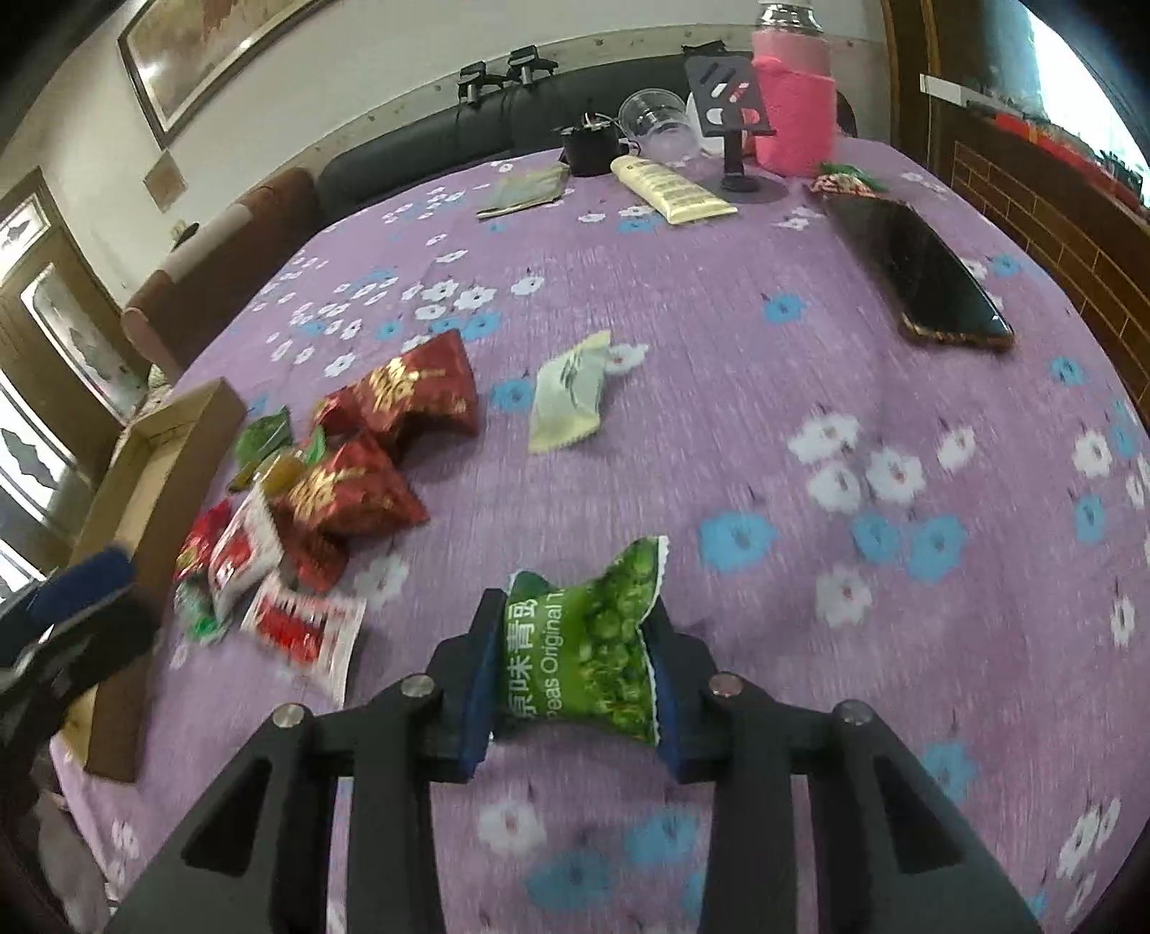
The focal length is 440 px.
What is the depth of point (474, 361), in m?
0.219
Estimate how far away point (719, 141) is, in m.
0.307
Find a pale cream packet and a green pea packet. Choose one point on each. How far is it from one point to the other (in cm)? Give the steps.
Pale cream packet: at (568, 396), depth ~ 16.6 cm
Green pea packet: at (586, 647), depth ~ 9.4 cm
Gap across the image ~ 7.1 cm
Depth gap = 16.6 - 9.4 = 7.2 cm
Total distance = sqrt(gap across the image**2 + depth gap**2) = sqrt(7.1**2 + 7.2**2) = 10.1 cm
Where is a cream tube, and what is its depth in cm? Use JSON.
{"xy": [673, 187], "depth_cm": 26.5}
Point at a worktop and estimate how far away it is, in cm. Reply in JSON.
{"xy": [791, 403], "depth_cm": 15.4}
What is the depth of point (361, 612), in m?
0.142
